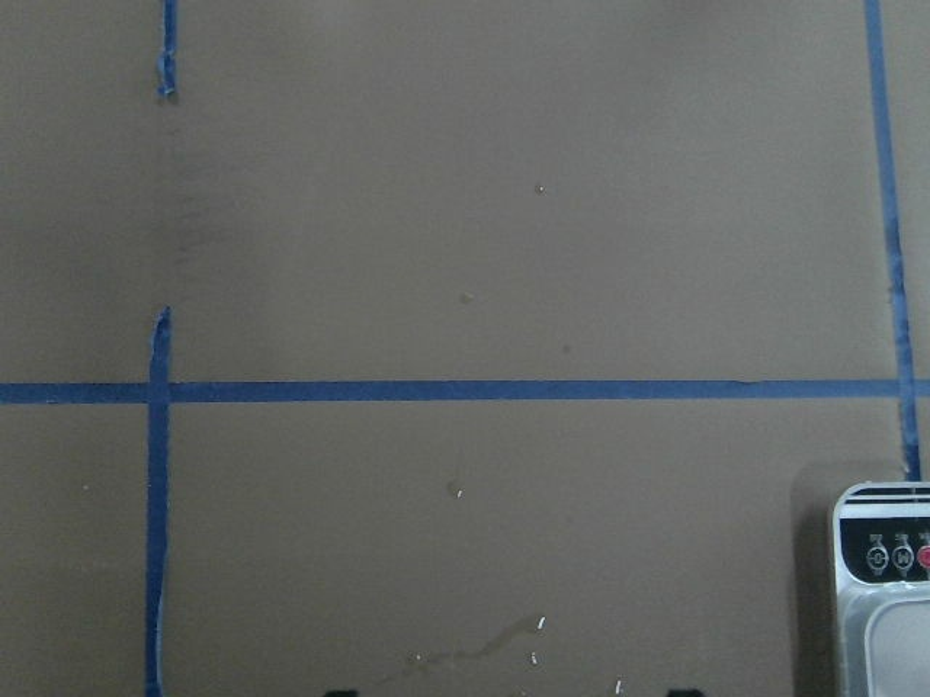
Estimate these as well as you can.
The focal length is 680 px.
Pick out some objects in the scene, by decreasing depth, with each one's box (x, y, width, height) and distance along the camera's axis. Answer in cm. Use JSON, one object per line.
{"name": "blue tape strip", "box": [865, 0, 56, 481], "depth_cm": 37.8}
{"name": "blue tape strip", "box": [171, 380, 727, 22], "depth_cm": 34.5}
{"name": "blue tape strip", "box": [158, 0, 19, 97], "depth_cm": 34.4}
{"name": "blue tape strip", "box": [145, 309, 26, 388], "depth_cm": 33.0}
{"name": "blue tape strip", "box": [0, 383, 148, 22], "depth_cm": 32.1}

